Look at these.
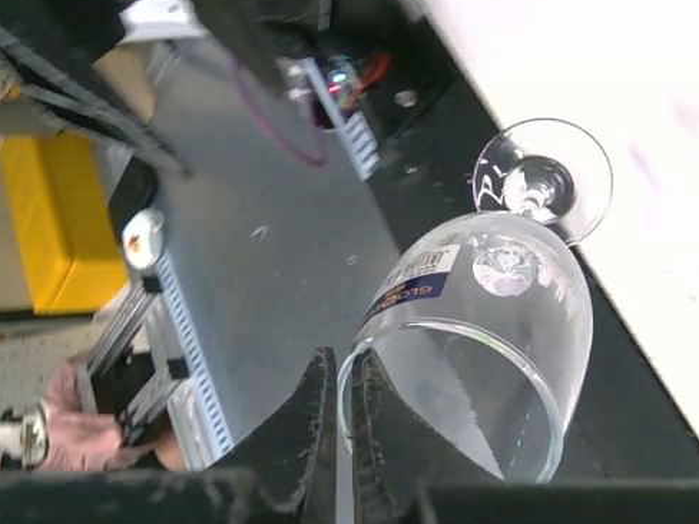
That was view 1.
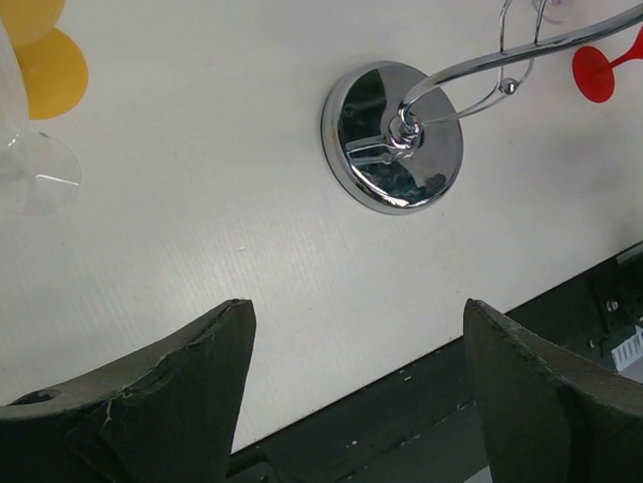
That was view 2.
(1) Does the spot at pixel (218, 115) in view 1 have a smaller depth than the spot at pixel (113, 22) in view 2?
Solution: no
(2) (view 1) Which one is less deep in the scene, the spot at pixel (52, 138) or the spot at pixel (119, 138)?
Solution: the spot at pixel (119, 138)
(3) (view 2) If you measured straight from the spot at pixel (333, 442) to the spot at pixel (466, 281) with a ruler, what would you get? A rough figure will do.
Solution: 0.20 m
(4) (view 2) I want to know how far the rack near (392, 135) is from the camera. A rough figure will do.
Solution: 0.43 m
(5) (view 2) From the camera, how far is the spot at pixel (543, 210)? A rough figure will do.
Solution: 0.52 m
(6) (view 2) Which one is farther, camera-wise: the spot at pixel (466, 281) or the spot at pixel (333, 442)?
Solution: the spot at pixel (466, 281)
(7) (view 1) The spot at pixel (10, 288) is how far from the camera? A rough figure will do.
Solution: 2.59 m
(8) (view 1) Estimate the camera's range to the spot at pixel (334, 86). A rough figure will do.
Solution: 0.57 m
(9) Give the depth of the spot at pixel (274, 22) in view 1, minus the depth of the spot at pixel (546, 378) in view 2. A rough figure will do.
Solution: 0.36 m
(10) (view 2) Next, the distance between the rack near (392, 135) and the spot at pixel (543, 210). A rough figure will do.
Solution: 0.21 m
